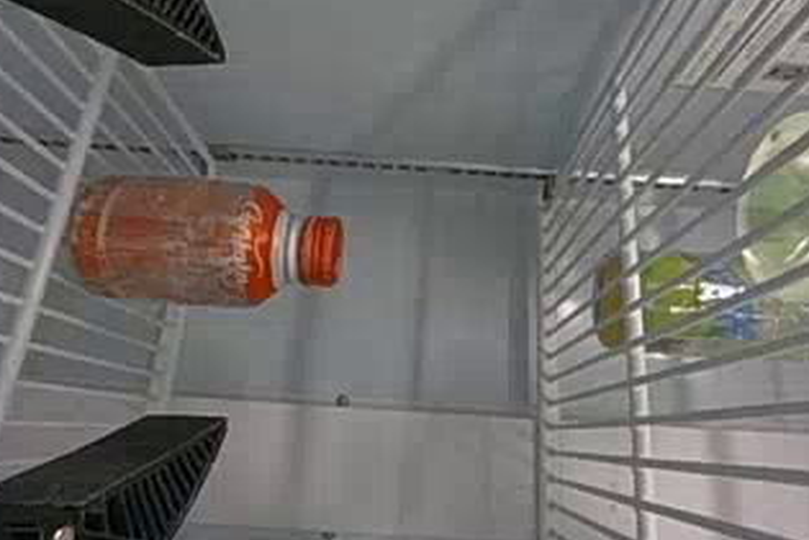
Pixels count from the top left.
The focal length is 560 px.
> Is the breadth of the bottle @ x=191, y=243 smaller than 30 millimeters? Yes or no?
no
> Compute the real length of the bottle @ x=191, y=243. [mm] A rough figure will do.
129 millimeters
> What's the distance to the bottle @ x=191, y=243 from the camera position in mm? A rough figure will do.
265 millimeters
